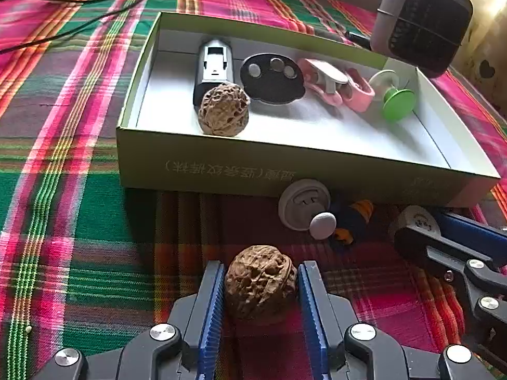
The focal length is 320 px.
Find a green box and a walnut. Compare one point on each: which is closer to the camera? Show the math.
Green box: pixel (320, 149), depth ~ 13.7 cm
Walnut: pixel (224, 107), depth ~ 15.9 cm
Depths: 13.7 < 15.9
Closer: green box
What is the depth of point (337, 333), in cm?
7.8
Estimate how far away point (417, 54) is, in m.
0.330
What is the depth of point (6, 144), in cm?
13.9
